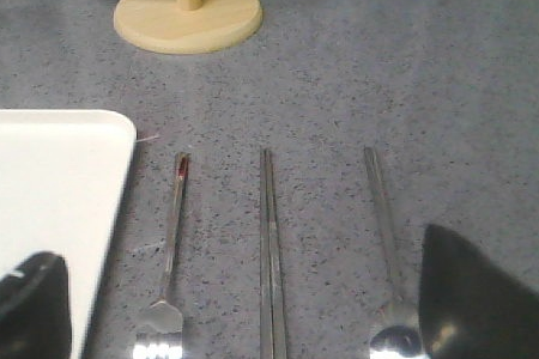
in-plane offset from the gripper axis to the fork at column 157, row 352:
4.4 centimetres to the left / 14.1 centimetres down.
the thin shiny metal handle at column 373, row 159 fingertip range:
32.0 centimetres.
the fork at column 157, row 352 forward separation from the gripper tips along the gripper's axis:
14.3 centimetres.
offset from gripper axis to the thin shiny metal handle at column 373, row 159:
9.2 centimetres to the right / 9.8 centimetres down.
